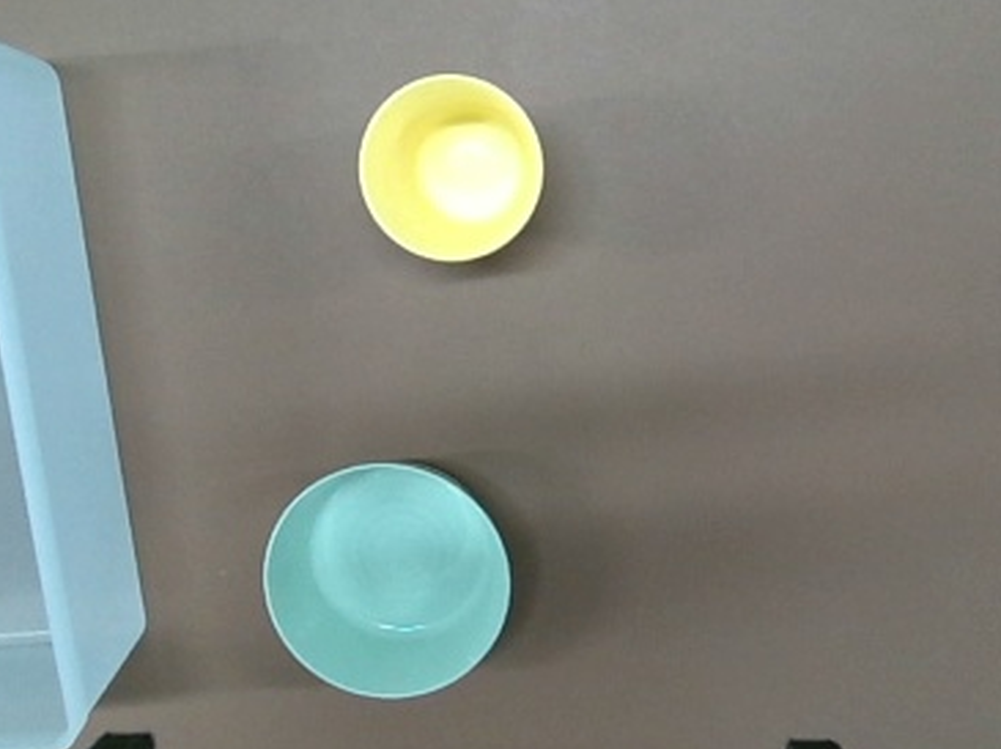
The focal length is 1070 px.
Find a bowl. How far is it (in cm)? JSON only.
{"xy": [385, 555], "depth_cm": 56.0}
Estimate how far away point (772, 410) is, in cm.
53.9
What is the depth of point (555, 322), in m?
0.534
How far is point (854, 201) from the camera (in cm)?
51.9
